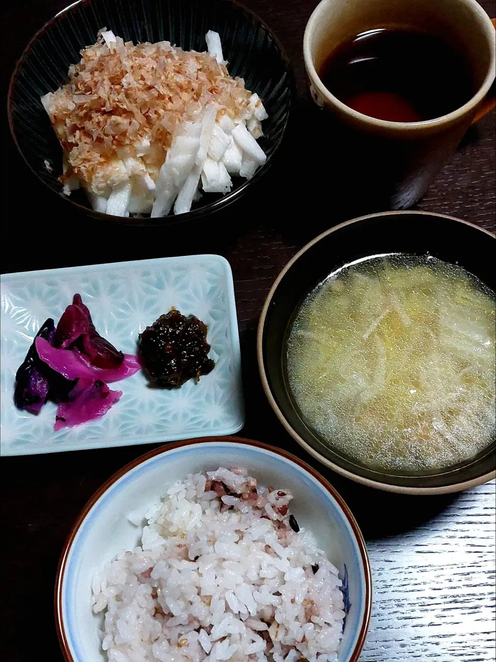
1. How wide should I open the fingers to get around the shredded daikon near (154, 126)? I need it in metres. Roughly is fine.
approximately 0.09m
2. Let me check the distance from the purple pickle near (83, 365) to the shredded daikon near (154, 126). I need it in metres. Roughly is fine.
approximately 0.11m
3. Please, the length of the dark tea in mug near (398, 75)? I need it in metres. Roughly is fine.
approximately 0.06m
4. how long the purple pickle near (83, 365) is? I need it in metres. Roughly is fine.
approximately 0.04m
